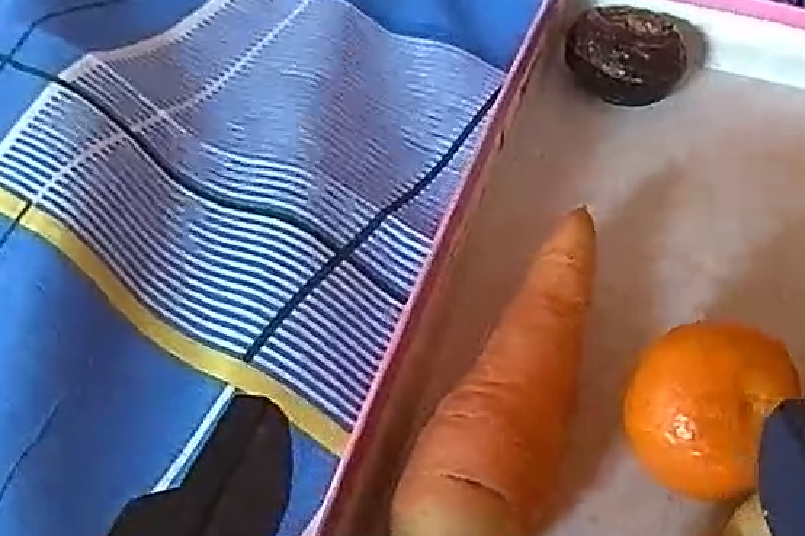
If a sensor reports each object's distance from the lens in meters, which reading would be higher, the dark wrinkled fruit seen at (x=629, y=54) or the carrot? The dark wrinkled fruit.
A sideways reach starts at the carrot and ends at the dark wrinkled fruit seen at (x=629, y=54). Which image direction is that, left or right? Right.
After rotating the image 180 degrees, would the carrot be shown higher than the dark wrinkled fruit seen at (x=629, y=54)? Yes.
If a sheet slid horizontally across the camera's lens and covered the carrot before the dark wrinkled fruit seen at (x=629, y=54), which side did it come in from, left or right? Left.
Trimming the image upward from its lower edge, which of the dark wrinkled fruit seen at (x=629, y=54) or the carrot is the last to be trimmed off? The dark wrinkled fruit.
